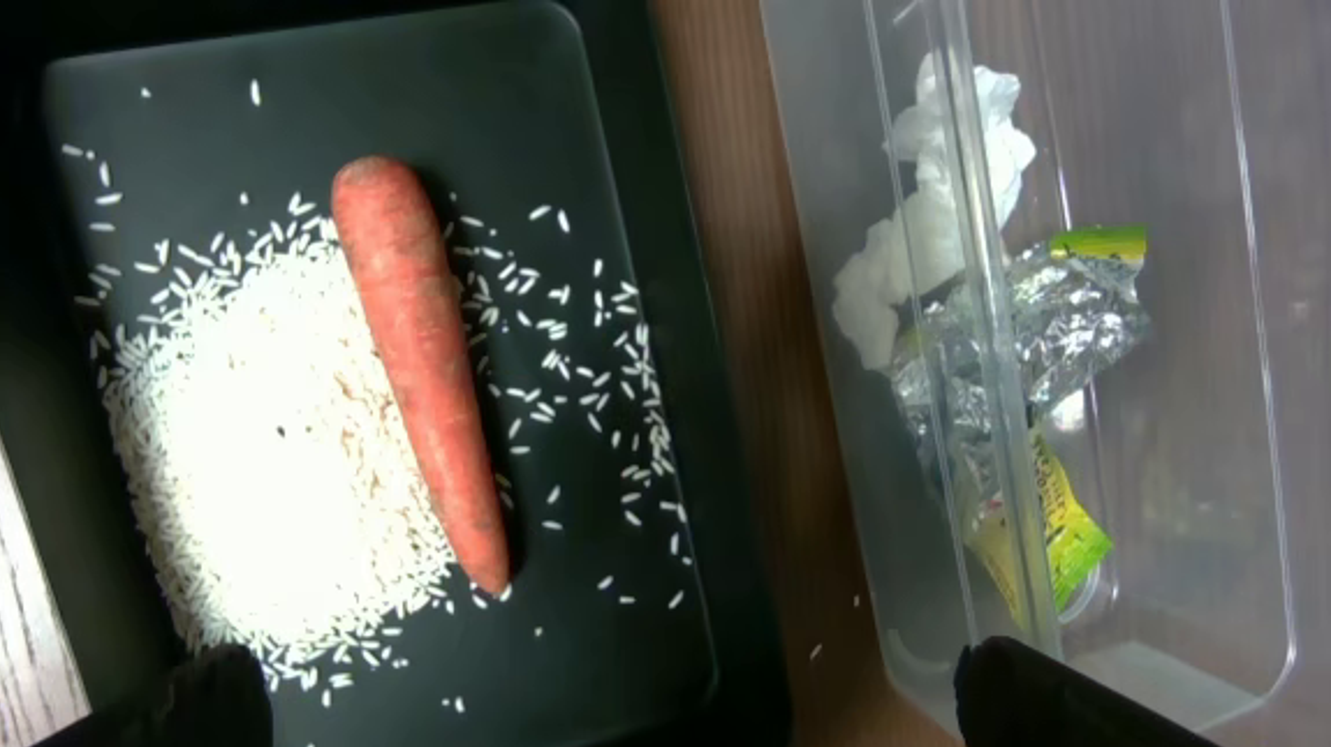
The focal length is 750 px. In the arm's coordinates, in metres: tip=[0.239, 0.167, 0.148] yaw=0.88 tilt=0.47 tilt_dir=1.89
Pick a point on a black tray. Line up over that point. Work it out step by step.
Black tray: pixel (619, 727)
Where the gripper would land: (484, 498)
Offset right in the image ≈ 0.049 m
Offset up in the image ≈ -0.086 m
Image right, in the arm's axes = (cos(yaw), sin(yaw)) = (cos(0.88), sin(0.88)) = (0.637, 0.771)
Image up, in the arm's axes = (-sin(yaw), cos(yaw)) = (-0.771, 0.637)
Move = offset right × image right + offset up × image up = 0.049 × (0.637, 0.771) + (-0.086) × (-0.771, 0.637) = (0.098, -0.017) m
Target = tip + move = (0.239, 0.167) + (0.098, -0.017) = (0.337, 0.150) m
Length of the move = √(0.098² + (-0.017)²) = 0.099 m
Lined up before moving (within 0.02 m)? 0.099 ≥ 0.02, so no
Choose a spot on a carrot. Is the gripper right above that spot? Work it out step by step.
Carrot: pixel (383, 209)
Where the gripper would land: (484, 498)
Offset right in the image ≈ -0.029 m
Offset up in the image ≈ 0.086 m
Image right, in the arm's axes = (cos(yaw), sin(yaw)) = (cos(0.88), sin(0.88)) = (0.637, 0.771)
Image up, in the arm's axes = (-sin(yaw), cos(yaw)) = (-0.771, 0.637)
Move = offset right × image right + offset up × image up = -0.029 × (0.637, 0.771) + 0.086 × (-0.771, 0.637) = (-0.085, 0.032) m
Target = tip + move = (0.239, 0.167) + (-0.085, 0.032) = (0.154, 0.199) m
Length of the move = √((-0.085)² + 0.032²) = 0.091 m
Lined up (within 0.02 m)? 0.091 ≥ 0.02, so no
